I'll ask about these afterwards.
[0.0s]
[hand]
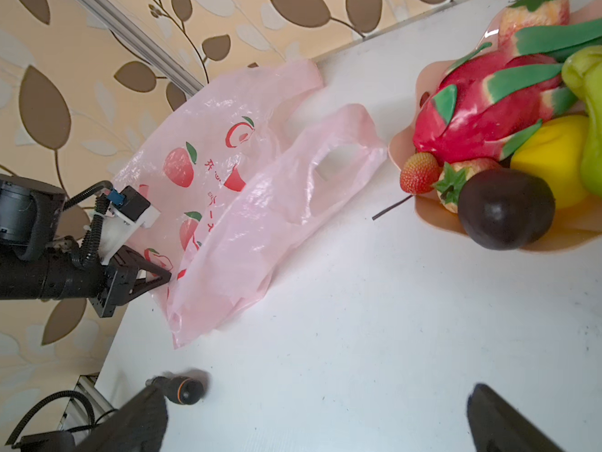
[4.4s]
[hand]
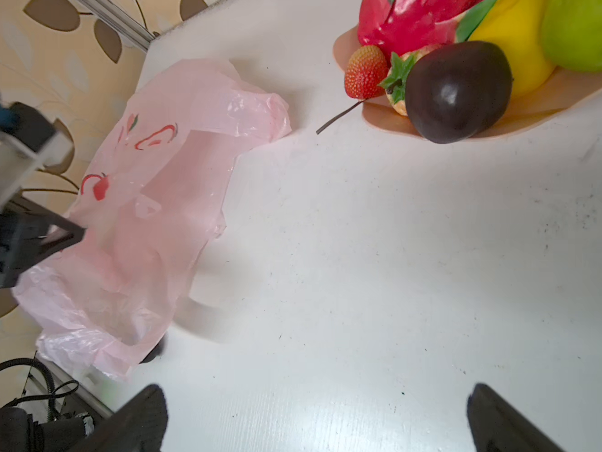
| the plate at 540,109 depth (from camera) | 19.6 cm |
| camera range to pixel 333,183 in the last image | 33.6 cm |
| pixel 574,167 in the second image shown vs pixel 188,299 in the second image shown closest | pixel 574,167 in the second image shown |
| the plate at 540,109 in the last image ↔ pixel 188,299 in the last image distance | 42.7 cm |
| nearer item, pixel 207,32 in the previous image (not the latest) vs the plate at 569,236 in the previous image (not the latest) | the plate at 569,236 in the previous image (not the latest) |
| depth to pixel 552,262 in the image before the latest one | 25.9 cm |
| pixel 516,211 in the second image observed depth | 22.5 cm |
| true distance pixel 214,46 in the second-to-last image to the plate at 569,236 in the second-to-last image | 76.8 cm |
